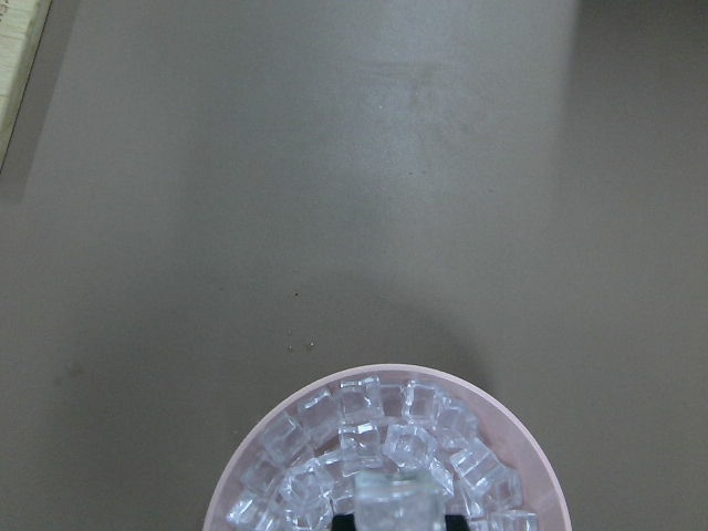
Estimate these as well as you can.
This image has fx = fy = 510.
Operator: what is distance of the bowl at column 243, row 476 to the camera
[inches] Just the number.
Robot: 11.2
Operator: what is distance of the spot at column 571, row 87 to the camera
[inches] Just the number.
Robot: 16.8
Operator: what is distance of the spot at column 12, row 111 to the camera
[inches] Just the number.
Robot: 14.6
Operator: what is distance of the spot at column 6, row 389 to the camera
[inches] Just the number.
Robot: 13.8
